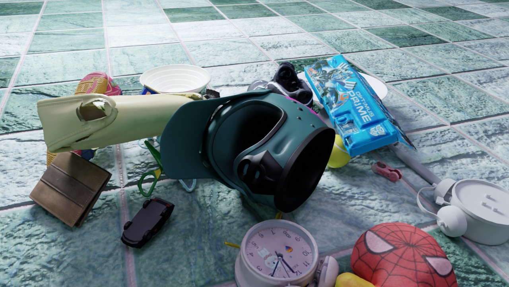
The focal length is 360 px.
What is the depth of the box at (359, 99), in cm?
73.0
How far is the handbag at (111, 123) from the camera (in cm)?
59.8
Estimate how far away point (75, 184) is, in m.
0.58
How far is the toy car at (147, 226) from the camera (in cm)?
55.6
